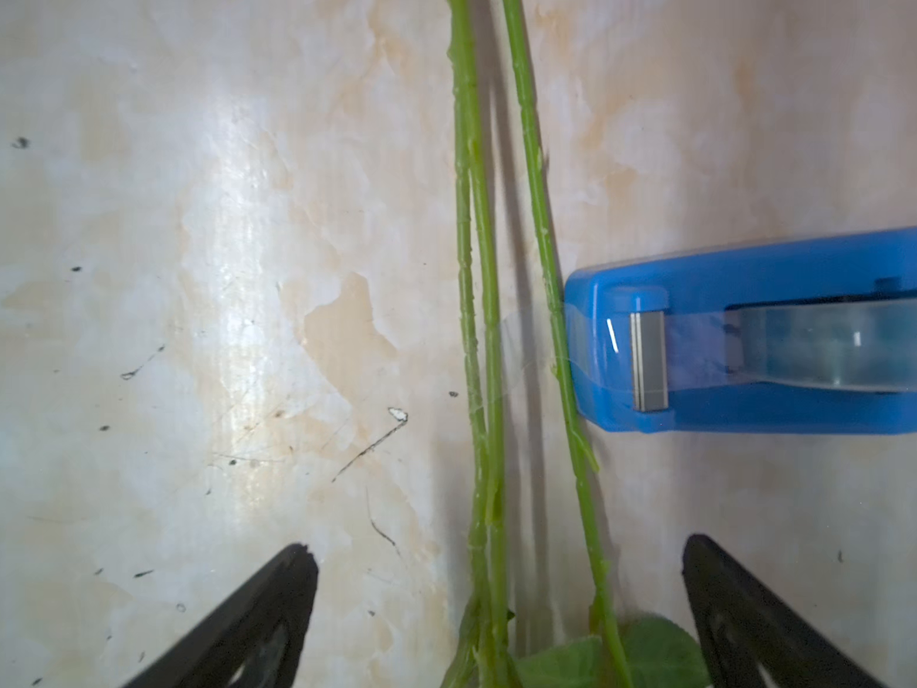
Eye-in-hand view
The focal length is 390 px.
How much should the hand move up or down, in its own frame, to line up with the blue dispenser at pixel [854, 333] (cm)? The gripper should go 4.6 cm up.
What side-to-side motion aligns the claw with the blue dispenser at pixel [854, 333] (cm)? Estimate: 8.7 cm to the right.
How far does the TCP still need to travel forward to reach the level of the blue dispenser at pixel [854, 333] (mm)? Roughly 25 mm ahead of the tips.
